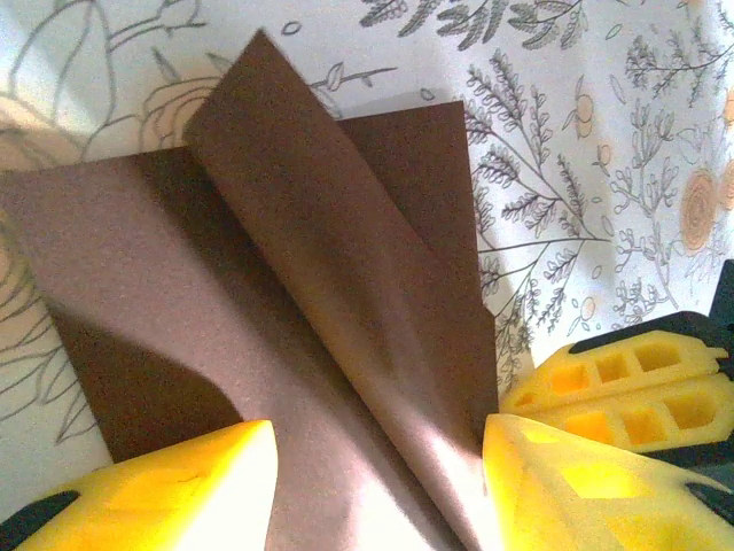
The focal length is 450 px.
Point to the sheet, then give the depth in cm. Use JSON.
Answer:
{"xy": [287, 287], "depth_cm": 9.2}

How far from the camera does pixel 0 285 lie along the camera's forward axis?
0.217 ft

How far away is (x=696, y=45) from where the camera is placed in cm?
18.5

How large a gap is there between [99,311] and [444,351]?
80 millimetres

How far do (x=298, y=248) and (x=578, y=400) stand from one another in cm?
8.8

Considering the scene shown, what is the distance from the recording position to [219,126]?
78 millimetres

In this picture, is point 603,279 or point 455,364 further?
point 603,279

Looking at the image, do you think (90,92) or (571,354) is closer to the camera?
(90,92)

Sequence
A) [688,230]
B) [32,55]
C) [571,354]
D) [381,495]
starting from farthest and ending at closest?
1. [688,230]
2. [571,354]
3. [381,495]
4. [32,55]

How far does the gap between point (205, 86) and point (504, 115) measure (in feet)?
0.265

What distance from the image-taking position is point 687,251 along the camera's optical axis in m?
0.208

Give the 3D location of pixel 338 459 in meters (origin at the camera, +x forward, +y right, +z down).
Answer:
(0.105, -0.008, 0.043)

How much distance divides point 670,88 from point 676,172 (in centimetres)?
3.5

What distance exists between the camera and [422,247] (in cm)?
11.1

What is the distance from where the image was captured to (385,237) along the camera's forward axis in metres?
0.101

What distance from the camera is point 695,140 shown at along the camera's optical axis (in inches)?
7.74

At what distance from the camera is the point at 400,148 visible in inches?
4.08

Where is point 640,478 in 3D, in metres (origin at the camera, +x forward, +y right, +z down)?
(0.065, 0.040, 0.030)
